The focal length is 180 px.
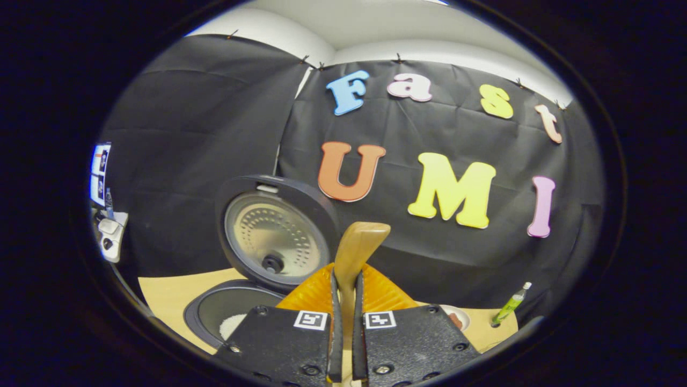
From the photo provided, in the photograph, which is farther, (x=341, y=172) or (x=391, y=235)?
(x=341, y=172)

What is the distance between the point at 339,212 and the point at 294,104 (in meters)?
0.78

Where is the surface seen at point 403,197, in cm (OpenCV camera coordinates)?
(24.3, 0.0, 67.4)

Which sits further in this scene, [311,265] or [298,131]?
[298,131]

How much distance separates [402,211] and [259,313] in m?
0.67

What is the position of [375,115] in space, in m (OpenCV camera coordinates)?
(0.154, -0.453, 0.742)

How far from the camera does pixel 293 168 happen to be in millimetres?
865

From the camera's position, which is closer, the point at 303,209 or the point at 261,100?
the point at 303,209

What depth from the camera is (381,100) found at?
729 millimetres

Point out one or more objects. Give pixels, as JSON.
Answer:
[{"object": "cooker", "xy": [225, 317]}]

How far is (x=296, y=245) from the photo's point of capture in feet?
0.80

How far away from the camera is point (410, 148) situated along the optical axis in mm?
678

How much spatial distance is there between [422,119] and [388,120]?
0.16 meters

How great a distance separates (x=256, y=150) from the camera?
79.8cm

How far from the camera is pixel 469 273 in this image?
1.625 feet

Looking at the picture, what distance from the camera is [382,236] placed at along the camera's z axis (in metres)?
0.11

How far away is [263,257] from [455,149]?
781mm

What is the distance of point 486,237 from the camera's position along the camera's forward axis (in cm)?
48.9
